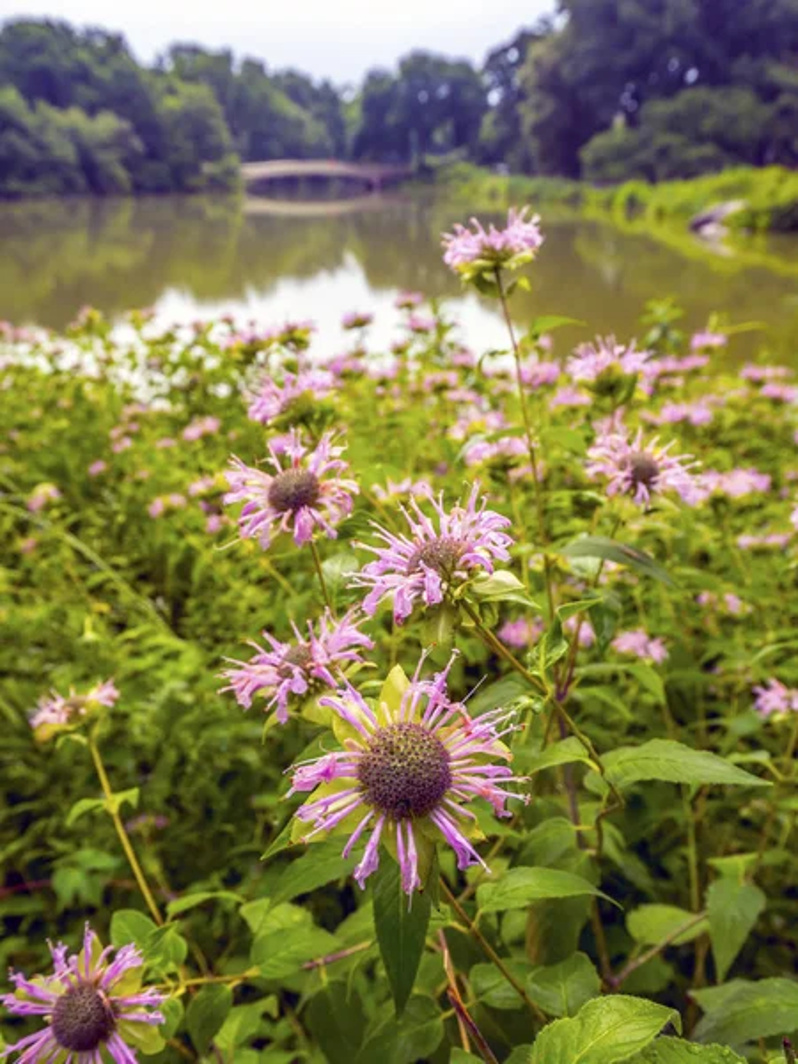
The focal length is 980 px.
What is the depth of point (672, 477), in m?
0.37
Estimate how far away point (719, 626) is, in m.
0.56
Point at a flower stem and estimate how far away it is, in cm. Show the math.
Location: (529, 444)
Endpoints: (497, 266), (554, 610)
Span in the image = sqrt((554 - 497)**2 + (610 - 266)**2) = 349 px
True span ~ 14.1 cm
Distance = focal length * true span / span in the image = 980 * 14.1 / 349 = 39.6 cm
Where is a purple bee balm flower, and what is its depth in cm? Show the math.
Location: (406, 774)
Endpoints: (302, 836), (513, 717)
Span in the image = sqrt((513 - 302)**2 + (836 - 717)**2) = 242 px
True span ~ 6.3 cm
Distance = focal length * true span / span in the image = 980 * 6.3 / 242 = 25.5 cm
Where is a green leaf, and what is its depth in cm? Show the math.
Location: (674, 766)
Endpoints: (603, 759), (768, 784)
Span in the image = sqrt((768 - 603)**2 + (784 - 759)**2) = 167 px
True span ~ 5.0 cm
Distance = focal length * true span / span in the image = 980 * 5.0 / 167 = 29.3 cm
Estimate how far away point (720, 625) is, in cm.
56.4
